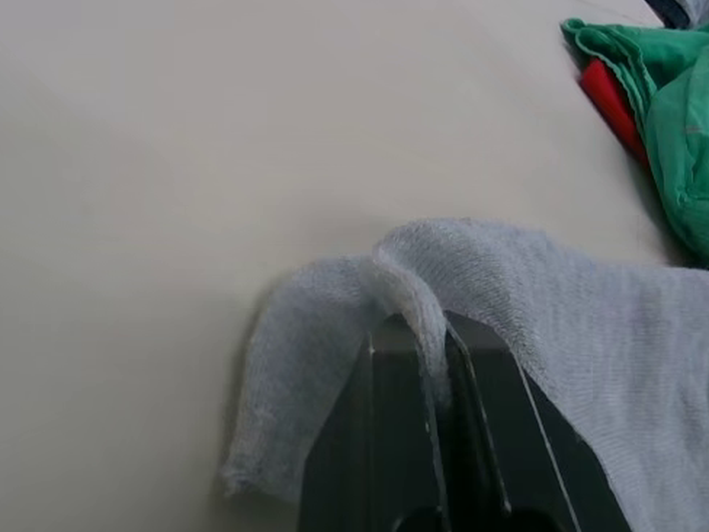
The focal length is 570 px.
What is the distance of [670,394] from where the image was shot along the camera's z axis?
15.4cm

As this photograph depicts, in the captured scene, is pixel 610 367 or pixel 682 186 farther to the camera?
pixel 682 186

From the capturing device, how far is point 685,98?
302 millimetres

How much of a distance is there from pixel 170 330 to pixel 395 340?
0.175 ft

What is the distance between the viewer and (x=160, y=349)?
107 millimetres

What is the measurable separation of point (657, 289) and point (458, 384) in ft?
0.386

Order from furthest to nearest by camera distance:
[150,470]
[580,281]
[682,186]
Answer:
[682,186], [580,281], [150,470]

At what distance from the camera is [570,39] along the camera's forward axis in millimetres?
367

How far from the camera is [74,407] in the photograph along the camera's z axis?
0.312ft

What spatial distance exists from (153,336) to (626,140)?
12.21 inches

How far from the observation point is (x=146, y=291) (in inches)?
4.39

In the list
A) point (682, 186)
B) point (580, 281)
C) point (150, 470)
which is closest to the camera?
point (150, 470)

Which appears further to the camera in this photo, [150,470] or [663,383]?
[663,383]

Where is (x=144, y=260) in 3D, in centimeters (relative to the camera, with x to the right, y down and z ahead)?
(-4.2, -0.1, 11.5)

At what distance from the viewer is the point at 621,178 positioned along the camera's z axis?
31.0 centimetres

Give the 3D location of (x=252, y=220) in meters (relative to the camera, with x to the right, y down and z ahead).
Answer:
(-0.024, -0.011, 0.136)

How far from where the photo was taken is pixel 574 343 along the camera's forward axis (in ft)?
0.417

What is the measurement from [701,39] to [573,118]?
132 mm

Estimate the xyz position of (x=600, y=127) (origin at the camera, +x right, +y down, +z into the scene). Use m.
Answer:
(0.141, -0.080, 0.328)

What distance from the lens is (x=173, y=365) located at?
10.7 cm

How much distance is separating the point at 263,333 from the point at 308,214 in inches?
1.93

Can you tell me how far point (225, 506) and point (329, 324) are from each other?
3.7 cm

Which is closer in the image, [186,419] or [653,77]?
[186,419]
